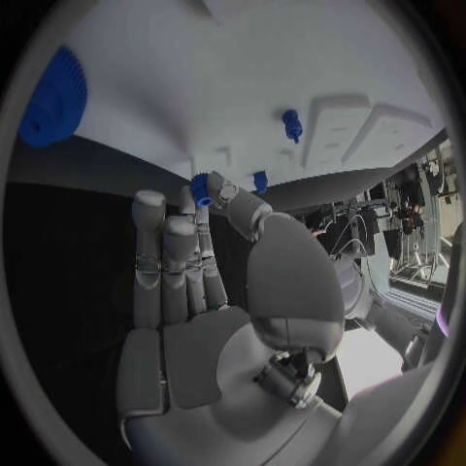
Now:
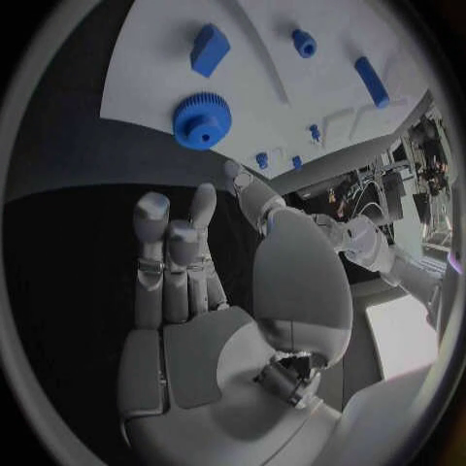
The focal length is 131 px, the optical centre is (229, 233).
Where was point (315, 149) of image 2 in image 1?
[290, 166]
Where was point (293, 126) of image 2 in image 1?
[248, 102]
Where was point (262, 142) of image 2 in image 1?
[187, 131]
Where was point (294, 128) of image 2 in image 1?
[251, 108]
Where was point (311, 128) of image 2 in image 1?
[286, 116]
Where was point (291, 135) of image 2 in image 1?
[246, 125]
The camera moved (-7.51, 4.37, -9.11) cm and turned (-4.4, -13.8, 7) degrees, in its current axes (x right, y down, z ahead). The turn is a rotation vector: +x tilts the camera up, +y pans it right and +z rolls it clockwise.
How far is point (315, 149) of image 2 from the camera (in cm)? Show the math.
In image 1: (290, 166)
Lens distortion: too large to triangulate
Depth: about 23.5 cm
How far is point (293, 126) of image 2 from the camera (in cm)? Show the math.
In image 1: (248, 102)
Lens distortion: too large to triangulate
Depth: about 15.7 cm
